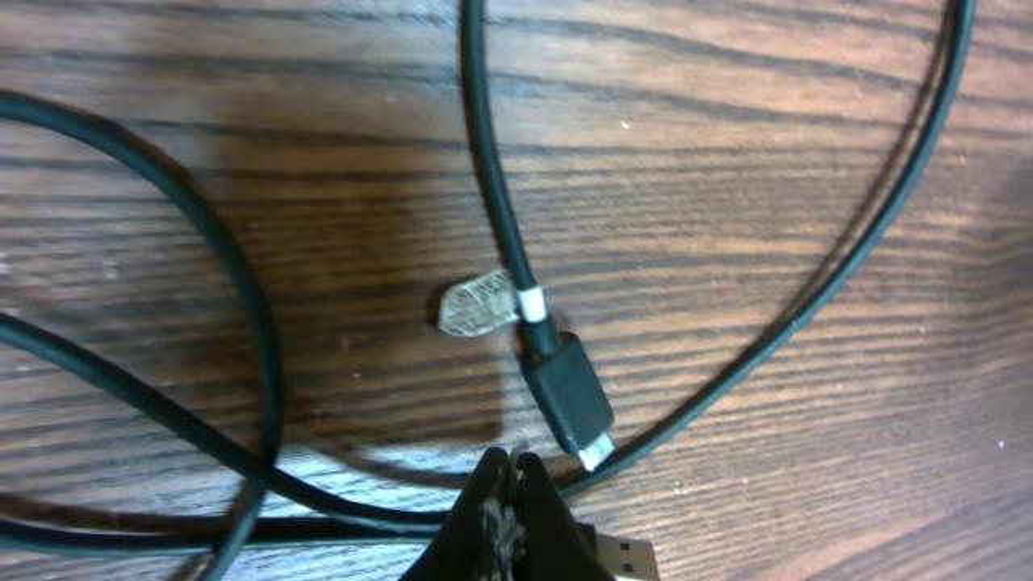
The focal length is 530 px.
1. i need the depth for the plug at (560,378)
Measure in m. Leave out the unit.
0.097
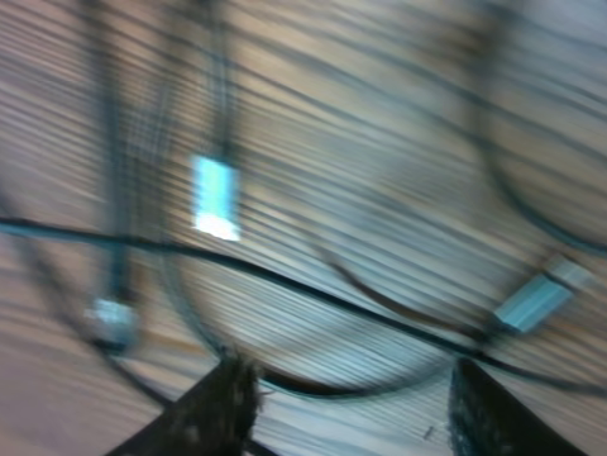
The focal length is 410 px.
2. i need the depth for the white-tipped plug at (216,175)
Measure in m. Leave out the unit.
0.140
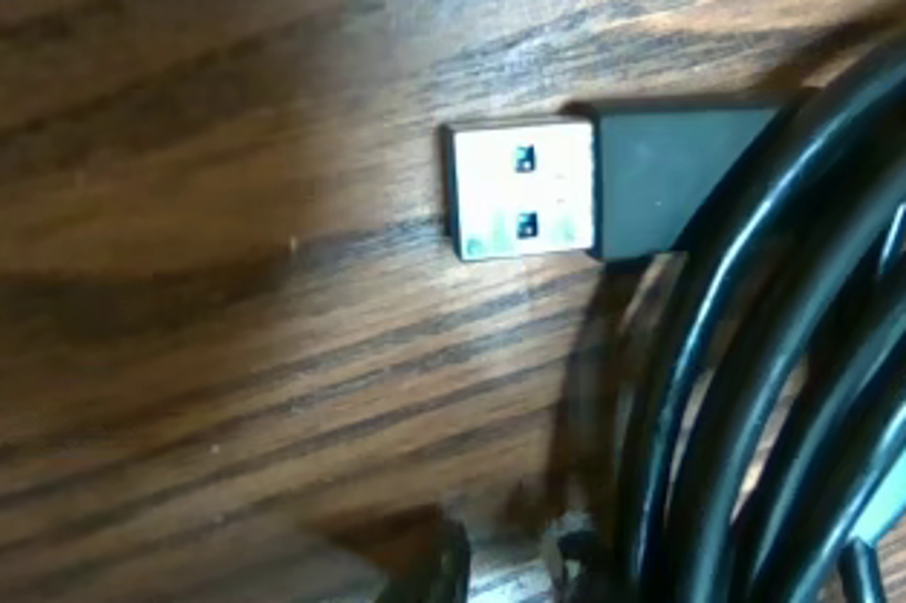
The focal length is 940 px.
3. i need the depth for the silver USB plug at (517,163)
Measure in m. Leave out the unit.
0.086
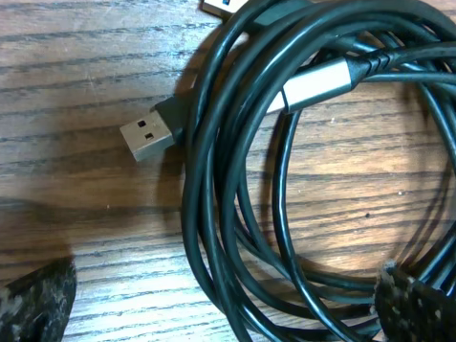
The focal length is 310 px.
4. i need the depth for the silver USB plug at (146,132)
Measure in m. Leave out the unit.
0.089
